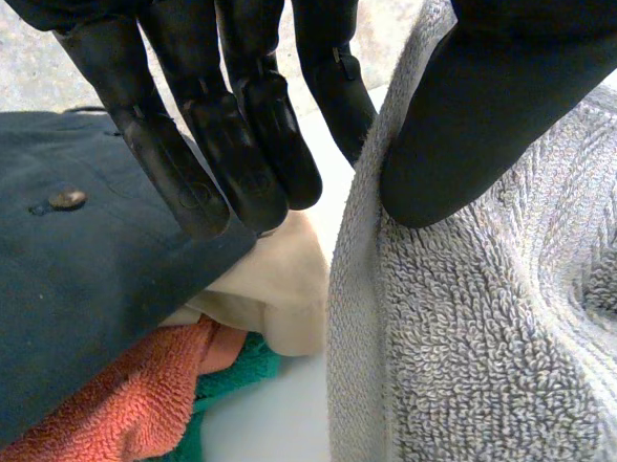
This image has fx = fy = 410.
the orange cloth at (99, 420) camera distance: 14.7 centimeters
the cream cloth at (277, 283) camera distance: 19.6 centimeters
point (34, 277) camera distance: 15.1 centimeters
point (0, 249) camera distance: 15.8 centimeters
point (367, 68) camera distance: 61.6 centimeters
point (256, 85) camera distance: 13.0 centimeters
